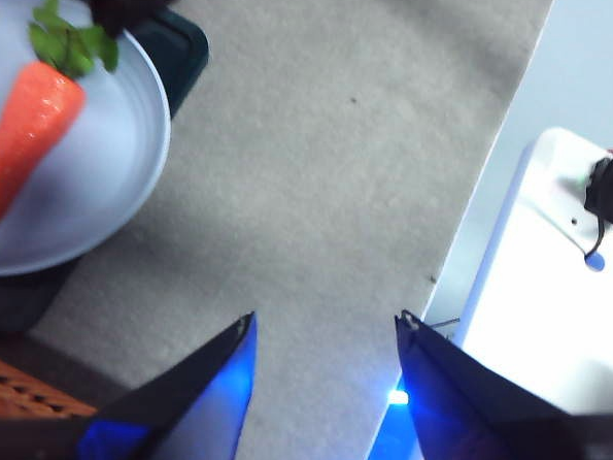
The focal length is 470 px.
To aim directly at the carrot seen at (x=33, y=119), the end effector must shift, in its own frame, up.
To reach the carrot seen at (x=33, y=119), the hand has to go left.
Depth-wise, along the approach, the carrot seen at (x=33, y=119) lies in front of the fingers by 189 millimeters.
